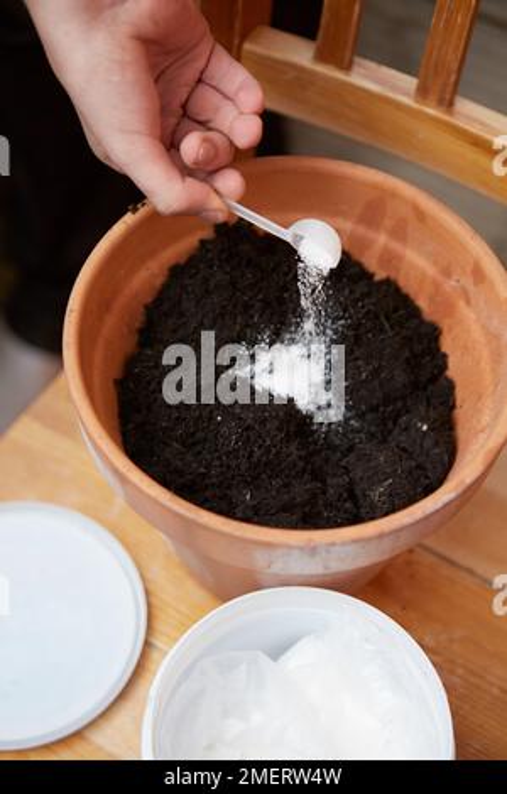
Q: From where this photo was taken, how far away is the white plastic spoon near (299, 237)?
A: 58.8 centimetres
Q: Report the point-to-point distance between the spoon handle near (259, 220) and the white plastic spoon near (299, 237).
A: 2.2 centimetres
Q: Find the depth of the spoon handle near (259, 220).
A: 57.6 centimetres
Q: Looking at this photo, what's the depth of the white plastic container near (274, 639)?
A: 52.7 centimetres
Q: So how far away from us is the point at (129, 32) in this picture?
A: 56.6 centimetres
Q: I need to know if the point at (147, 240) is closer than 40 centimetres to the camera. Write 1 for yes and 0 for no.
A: 0
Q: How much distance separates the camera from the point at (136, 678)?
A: 55.3 centimetres
